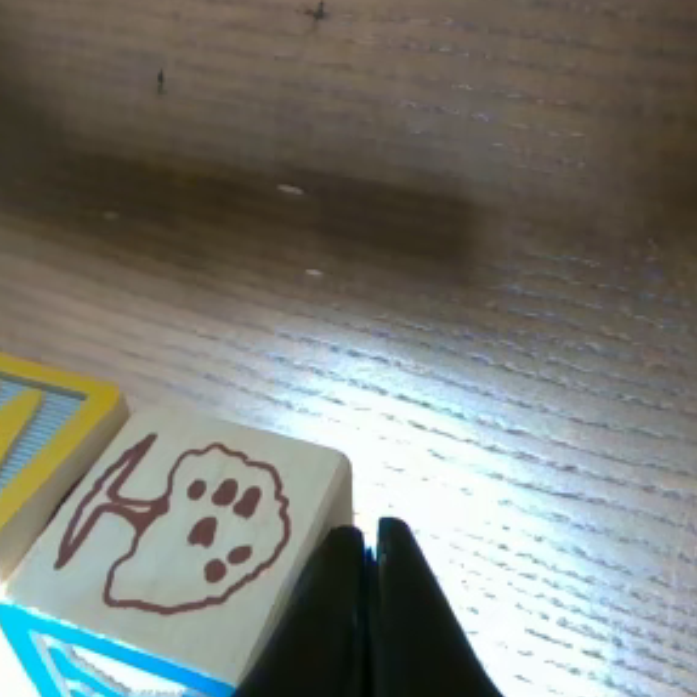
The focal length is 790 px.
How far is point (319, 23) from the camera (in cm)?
15.5
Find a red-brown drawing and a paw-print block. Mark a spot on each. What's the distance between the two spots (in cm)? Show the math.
Red-brown drawing: at (214, 523), depth ≈ 9.2 cm
Paw-print block: at (149, 586), depth ≈ 8.7 cm
Difference across the image ≈ 0.8 cm
Depth difference = 9.2 − 8.7 = 0.5 cm
Distance = √(difference across the image² + depth difference²) = √(0.8² + 0.5²) = 0.9 cm
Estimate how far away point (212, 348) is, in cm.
17.2
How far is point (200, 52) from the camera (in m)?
0.16
